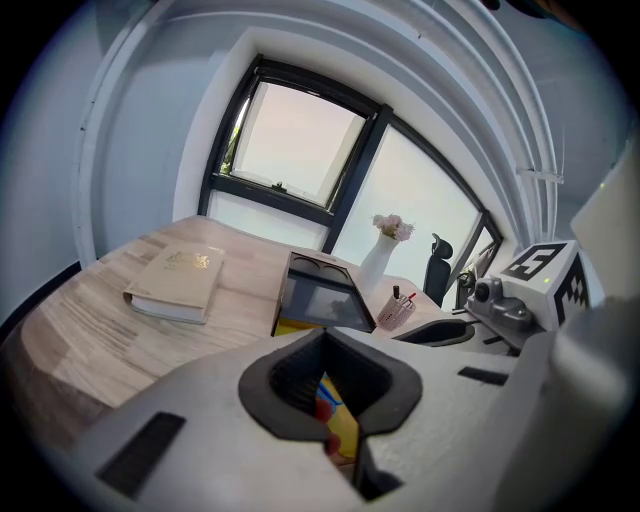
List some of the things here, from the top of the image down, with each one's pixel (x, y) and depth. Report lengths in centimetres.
- pink flower: [392, 225], 47.0 cm
- white vase: [374, 265], 53.3 cm
- black office chair: [438, 272], 96.2 cm
- black tray: [315, 292], 35.1 cm
- pen holder: [393, 315], 40.2 cm

